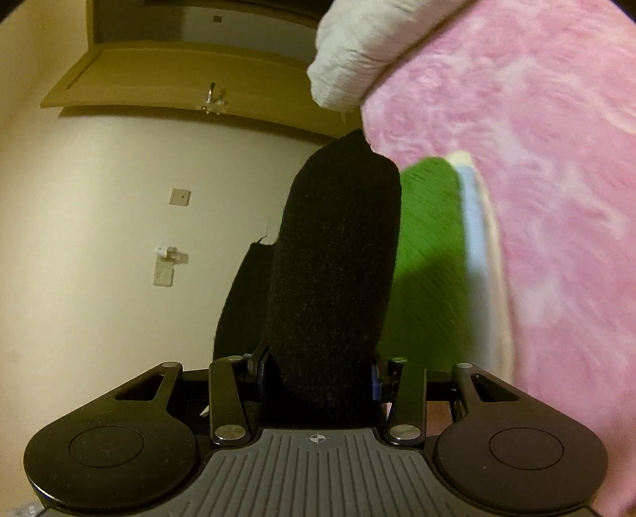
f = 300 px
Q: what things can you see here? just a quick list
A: black cloth, folded green cloth, pink bedspread, white bedding, wall switches, wooden cupboard door
Q: I need the actual distance from the spot at pixel column 197, row 228 to the cream wall at column 99, row 238, not the on-screen one. In cm, please. Digits only.
A: 44.9
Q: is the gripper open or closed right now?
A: partly open, around black fabric
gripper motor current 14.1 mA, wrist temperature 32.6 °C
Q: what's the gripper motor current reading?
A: 14.1 mA
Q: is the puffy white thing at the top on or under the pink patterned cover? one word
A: on
